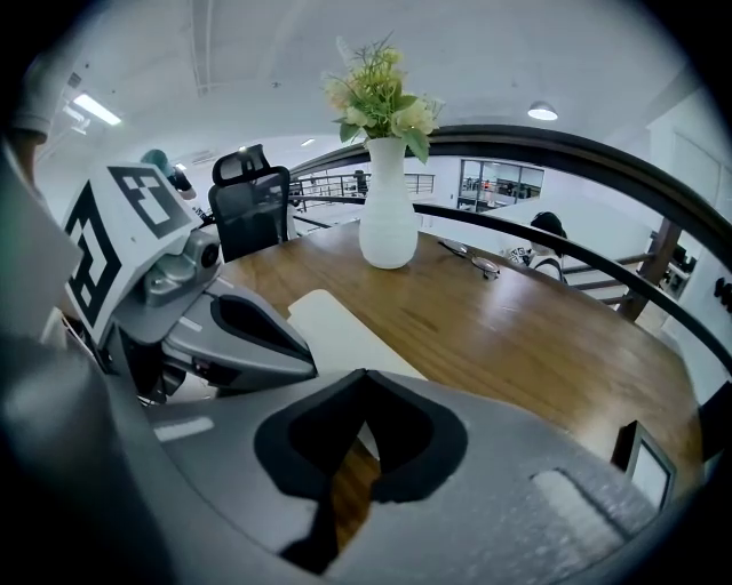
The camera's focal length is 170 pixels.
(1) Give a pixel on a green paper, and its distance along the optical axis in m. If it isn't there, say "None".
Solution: None
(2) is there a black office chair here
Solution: yep
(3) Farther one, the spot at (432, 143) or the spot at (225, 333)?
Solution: spot at (432, 143)
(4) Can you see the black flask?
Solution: nope
